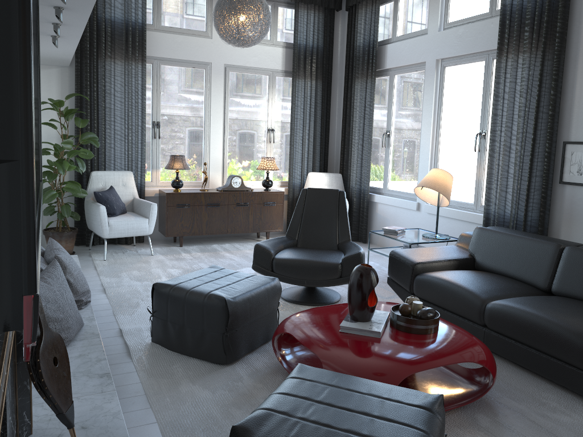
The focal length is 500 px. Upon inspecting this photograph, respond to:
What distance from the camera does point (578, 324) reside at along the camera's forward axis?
2.51 metres

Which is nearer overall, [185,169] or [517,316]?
[517,316]

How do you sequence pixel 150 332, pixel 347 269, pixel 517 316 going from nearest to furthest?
pixel 517 316 < pixel 150 332 < pixel 347 269

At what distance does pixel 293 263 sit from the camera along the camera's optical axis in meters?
3.65

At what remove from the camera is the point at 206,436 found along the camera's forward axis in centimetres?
206

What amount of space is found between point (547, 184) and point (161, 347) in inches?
122

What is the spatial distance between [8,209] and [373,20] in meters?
5.97

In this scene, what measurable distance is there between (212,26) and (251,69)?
2.19 feet

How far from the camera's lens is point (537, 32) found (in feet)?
13.0

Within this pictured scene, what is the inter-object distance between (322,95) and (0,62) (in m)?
6.19

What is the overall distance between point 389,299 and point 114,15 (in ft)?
13.1

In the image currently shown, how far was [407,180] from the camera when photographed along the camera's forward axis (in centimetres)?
563

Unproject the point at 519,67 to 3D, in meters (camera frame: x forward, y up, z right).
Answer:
(4.13, 1.07, 1.87)

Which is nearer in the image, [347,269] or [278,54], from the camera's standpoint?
[347,269]

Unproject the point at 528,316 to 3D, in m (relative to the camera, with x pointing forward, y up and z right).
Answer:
(2.67, -0.62, 1.25)

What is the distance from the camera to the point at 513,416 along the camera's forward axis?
227 cm

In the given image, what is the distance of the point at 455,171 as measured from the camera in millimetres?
4984

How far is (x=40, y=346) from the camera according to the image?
1.60 metres

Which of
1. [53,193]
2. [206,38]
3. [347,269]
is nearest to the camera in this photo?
[347,269]

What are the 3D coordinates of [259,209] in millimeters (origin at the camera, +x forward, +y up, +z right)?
(5878, -133, -375)

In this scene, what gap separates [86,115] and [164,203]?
121 centimetres

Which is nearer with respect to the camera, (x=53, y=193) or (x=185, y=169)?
(x=53, y=193)

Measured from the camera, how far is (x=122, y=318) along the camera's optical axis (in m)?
3.32
